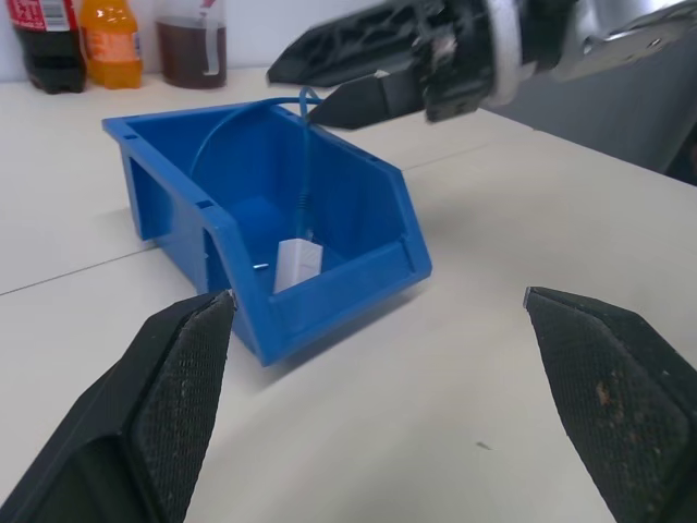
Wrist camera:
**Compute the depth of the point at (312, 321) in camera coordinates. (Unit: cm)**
about 21.3cm

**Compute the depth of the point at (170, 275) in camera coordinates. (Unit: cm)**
about 27.3cm

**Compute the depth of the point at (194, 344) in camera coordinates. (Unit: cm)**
about 7.7cm

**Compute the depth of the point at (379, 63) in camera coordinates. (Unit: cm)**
about 20.2cm

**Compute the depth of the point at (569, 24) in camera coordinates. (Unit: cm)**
about 19.8cm

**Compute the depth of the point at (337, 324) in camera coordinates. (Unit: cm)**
about 22.2cm

